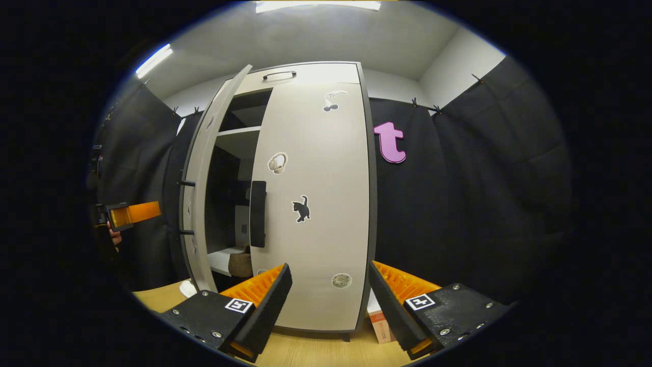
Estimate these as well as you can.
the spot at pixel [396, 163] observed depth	0.79 m
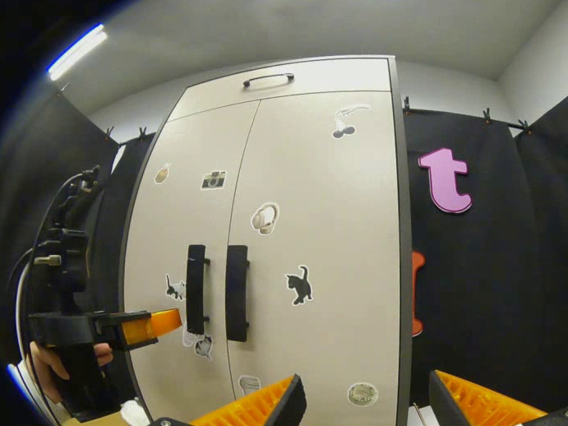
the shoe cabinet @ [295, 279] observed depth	0.34 m
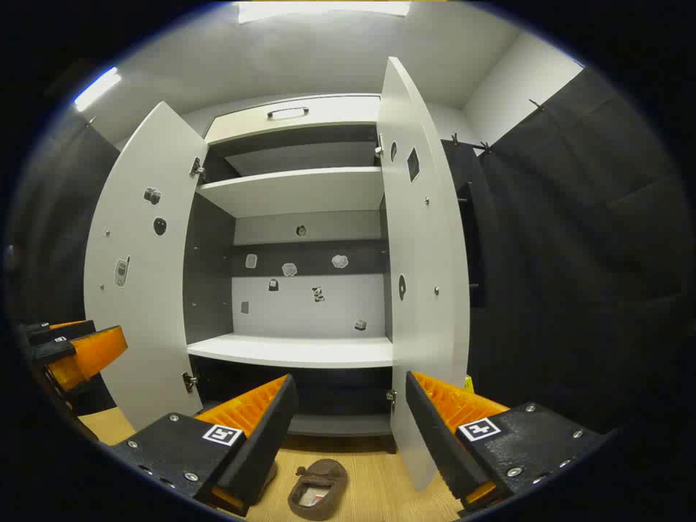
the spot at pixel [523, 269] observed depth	0.73 m
